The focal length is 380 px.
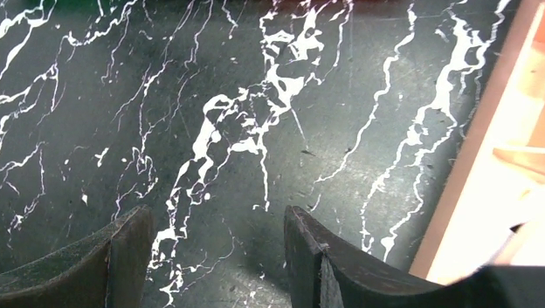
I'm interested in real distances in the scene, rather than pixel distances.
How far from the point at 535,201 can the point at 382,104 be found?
0.103 m

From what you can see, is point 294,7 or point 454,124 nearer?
point 454,124

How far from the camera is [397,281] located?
0.074 metres

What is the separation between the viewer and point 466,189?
0.204 metres

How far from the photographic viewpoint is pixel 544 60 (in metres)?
0.241

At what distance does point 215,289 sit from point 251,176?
3.18 inches

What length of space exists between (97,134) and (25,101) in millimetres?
77

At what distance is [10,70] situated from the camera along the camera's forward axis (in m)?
0.308

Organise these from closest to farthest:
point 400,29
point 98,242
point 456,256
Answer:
point 98,242 → point 456,256 → point 400,29

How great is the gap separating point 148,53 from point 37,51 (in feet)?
0.343

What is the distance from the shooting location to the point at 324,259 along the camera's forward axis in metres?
0.089

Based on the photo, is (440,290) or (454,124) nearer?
(440,290)

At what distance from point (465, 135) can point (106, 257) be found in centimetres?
23.1

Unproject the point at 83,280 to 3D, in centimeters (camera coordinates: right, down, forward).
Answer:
(-4.0, 2.7, 7.6)

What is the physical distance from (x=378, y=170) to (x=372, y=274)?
0.594 ft

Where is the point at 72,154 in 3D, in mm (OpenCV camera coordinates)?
(-158, 0, 285)

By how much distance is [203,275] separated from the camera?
0.254 m

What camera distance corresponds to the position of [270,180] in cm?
26.1

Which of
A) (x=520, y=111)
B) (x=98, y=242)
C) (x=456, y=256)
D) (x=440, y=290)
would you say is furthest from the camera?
(x=520, y=111)

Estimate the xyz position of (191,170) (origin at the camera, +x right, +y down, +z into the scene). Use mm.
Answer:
(-59, 12, 269)

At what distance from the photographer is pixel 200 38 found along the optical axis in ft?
0.946

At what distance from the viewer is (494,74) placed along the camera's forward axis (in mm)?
249

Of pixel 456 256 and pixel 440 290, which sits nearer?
pixel 440 290
